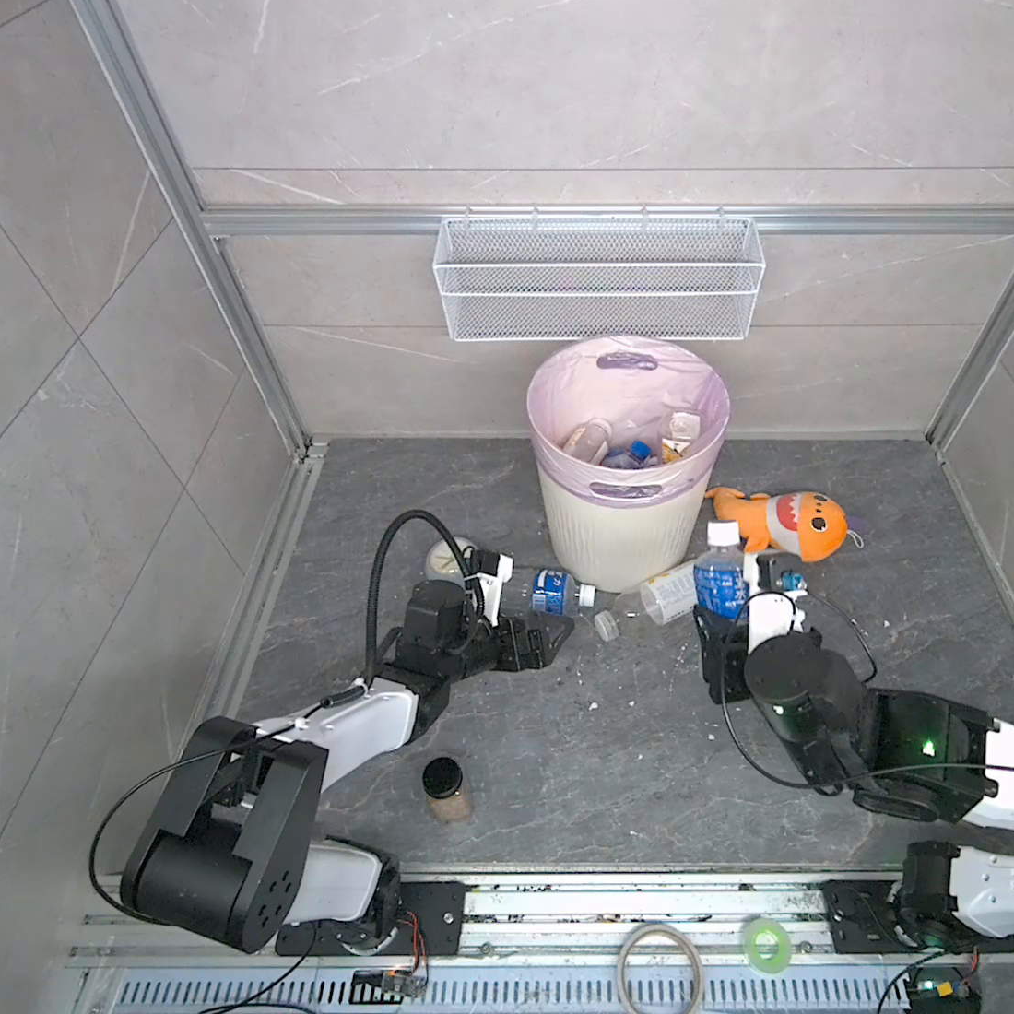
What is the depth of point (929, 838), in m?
0.679
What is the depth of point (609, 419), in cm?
103.5
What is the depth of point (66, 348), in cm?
72.6
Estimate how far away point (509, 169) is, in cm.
89.0
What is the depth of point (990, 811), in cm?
45.6
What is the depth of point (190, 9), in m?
0.752
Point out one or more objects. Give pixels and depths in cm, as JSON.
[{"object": "grey cable ring", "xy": [657, 927], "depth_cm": 73.1}, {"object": "green tape roll", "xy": [777, 962], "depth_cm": 72.1}, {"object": "brown jar black lid", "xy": [442, 777], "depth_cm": 76.6}]
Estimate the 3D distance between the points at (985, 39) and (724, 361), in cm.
51.5
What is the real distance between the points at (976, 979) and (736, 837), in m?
0.277
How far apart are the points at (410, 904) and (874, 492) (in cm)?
92.7
